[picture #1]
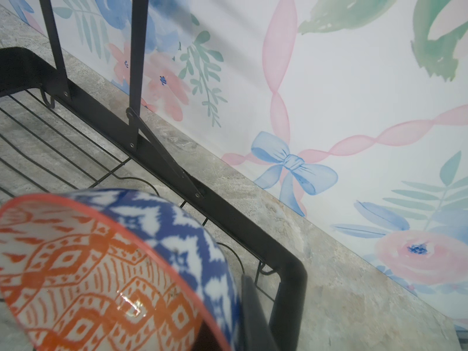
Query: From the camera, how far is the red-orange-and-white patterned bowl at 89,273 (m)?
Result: Approximately 0.115 m.
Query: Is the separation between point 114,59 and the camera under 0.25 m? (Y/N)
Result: N
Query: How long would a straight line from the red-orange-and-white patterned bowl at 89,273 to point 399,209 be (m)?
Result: That's roughly 0.381 m.
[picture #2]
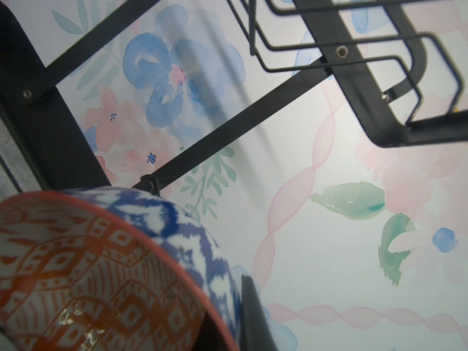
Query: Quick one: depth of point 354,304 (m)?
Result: About 0.260 m from the camera.
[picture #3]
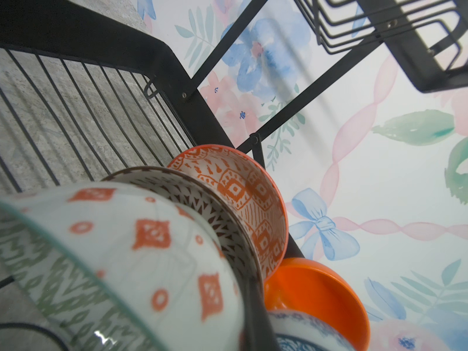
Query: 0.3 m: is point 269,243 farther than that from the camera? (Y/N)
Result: N
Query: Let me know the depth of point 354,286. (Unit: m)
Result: 0.370 m or so.
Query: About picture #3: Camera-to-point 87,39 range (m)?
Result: 0.182 m from the camera.
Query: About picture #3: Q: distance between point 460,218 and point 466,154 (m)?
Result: 0.086 m
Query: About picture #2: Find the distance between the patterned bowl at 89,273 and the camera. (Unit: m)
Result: The camera is 0.115 m from the patterned bowl at 89,273.
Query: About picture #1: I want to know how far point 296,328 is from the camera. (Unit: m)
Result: That's 0.191 m.
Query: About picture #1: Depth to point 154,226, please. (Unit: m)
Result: Depth: 0.063 m.
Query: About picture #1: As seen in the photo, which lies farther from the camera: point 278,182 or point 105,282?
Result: point 278,182
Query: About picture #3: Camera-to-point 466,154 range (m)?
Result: Estimated at 0.265 m.
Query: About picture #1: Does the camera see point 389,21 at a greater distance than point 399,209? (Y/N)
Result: N
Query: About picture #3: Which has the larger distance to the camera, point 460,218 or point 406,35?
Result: Point 460,218 is the farther one.
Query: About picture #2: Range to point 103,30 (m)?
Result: The camera is 0.125 m from point 103,30.
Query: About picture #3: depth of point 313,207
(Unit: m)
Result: Its depth is about 0.360 m.
